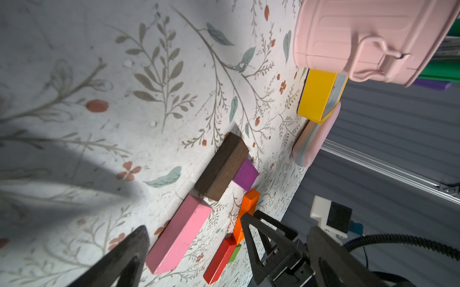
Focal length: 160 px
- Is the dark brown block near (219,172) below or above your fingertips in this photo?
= above
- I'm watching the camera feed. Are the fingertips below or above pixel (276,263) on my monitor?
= above
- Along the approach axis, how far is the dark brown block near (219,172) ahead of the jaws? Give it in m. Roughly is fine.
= 0.06
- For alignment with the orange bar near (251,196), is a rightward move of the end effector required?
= yes
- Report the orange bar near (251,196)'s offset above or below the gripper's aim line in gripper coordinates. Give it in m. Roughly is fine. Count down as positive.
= 0.10
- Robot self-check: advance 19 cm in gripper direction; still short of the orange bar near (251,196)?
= no
